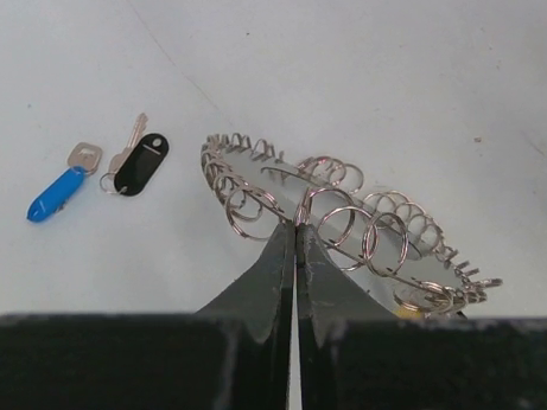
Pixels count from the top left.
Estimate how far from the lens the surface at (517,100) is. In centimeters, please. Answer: It's roughly 29 cm from the lens.
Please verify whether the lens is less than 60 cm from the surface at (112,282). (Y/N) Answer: Y
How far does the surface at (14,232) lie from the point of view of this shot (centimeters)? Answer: Depth: 33 cm.
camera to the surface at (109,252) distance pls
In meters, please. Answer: 0.31 m or so.
